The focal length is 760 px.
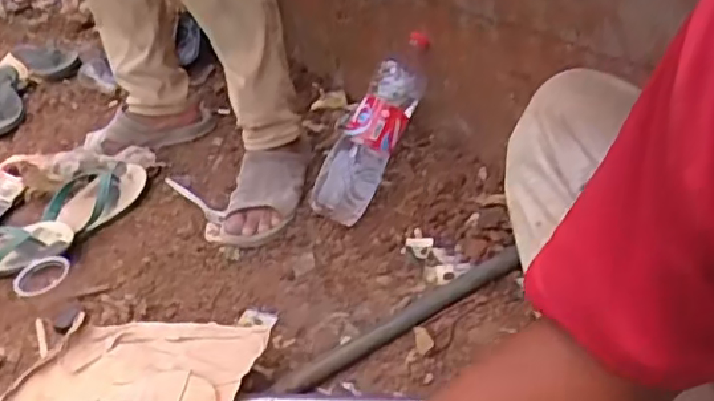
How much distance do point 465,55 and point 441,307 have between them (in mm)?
405

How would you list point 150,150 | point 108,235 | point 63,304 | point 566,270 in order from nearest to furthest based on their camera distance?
point 566,270 < point 63,304 < point 108,235 < point 150,150

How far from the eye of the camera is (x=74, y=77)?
1.65m

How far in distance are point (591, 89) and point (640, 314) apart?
226 mm

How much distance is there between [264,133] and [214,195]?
0.493ft

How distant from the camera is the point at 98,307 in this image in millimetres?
1054

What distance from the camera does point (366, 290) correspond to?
1.02 meters

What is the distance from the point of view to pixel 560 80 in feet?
1.84

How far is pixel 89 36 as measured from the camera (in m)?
1.80

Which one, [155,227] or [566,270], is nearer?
[566,270]

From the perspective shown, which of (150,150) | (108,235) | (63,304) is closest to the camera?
(63,304)

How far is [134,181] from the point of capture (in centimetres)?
128.1

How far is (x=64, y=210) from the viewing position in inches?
48.17

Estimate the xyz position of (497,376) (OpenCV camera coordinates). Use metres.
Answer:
(0.081, 0.101, 0.435)

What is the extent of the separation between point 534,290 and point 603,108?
0.16 m

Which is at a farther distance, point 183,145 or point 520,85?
point 183,145

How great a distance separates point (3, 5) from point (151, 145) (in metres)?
1.05

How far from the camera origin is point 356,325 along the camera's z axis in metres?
0.97

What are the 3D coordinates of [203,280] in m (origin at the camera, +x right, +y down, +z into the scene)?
(-0.220, 0.115, 1.083)

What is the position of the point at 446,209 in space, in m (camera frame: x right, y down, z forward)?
(0.137, 0.013, 1.153)

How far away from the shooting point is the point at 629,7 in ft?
3.18

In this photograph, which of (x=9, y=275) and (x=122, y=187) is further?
(x=122, y=187)

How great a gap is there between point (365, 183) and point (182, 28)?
2.931 ft
